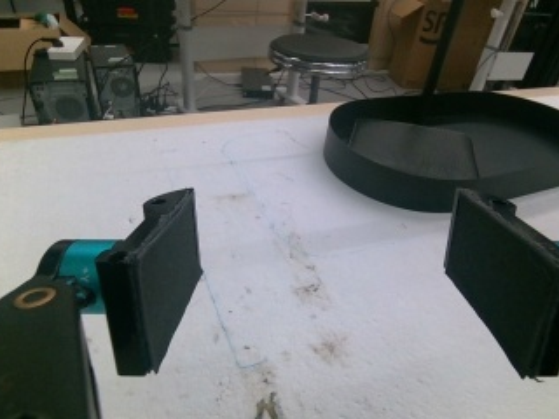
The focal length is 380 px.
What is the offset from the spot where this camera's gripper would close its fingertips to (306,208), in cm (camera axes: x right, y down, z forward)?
(0.7, -0.8, 16.8)

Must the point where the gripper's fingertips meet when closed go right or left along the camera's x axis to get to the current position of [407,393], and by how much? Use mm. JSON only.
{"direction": "right", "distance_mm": 46}

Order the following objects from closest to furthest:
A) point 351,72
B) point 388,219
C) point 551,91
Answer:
point 388,219 < point 551,91 < point 351,72

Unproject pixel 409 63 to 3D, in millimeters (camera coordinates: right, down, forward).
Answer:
(859, -963, 2469)

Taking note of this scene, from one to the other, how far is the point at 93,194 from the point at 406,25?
2.702 meters

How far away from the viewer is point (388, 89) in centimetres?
252.1

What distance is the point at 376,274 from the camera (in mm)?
232

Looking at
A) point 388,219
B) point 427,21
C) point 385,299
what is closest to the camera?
point 385,299

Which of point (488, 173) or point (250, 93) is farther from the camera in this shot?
point (250, 93)

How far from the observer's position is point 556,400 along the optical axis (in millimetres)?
174

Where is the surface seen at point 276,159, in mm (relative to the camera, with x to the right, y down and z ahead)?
(-2, -44, 337)

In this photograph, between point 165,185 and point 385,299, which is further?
point 165,185

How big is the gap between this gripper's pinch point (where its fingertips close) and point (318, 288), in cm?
11.4

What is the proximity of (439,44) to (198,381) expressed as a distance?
0.377m

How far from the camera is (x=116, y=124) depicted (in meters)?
0.376

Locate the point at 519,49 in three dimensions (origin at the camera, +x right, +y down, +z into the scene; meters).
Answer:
(1.352, -0.900, 2.079)

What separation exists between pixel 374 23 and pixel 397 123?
263.5 centimetres

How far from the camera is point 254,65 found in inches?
94.68

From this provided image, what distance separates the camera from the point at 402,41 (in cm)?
254.7

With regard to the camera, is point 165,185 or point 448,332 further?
point 165,185

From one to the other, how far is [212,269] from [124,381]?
0.248 ft

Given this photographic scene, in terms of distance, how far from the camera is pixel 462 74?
240.5 cm

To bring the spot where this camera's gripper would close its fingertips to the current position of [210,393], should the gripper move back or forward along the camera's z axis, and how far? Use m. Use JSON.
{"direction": "forward", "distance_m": 0.053}

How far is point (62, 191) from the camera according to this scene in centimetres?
27.7

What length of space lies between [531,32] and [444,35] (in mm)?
2265

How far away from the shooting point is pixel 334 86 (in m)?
2.443

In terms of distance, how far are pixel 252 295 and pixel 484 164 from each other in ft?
0.911
